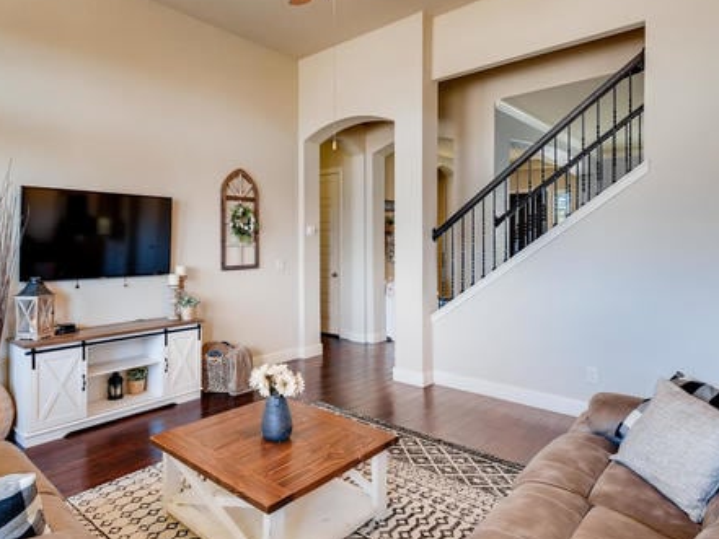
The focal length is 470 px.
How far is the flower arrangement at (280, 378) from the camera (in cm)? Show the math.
Opposite edges: (248, 382), (305, 382)
Real span ≈ 27.3 cm
Apparent span = 305 - 248 = 57 px
Depth = focal length * real span / apparent span = 470 * 27.3 / 57 = 225.1 cm
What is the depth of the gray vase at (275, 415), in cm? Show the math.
Opposite edges: (277, 392), (277, 443)
Real span ≈ 24.5 cm
Apparent span = 443 - 392 = 51 px
Depth = focal length * real span / apparent span = 470 * 24.5 / 51 = 225.8 cm
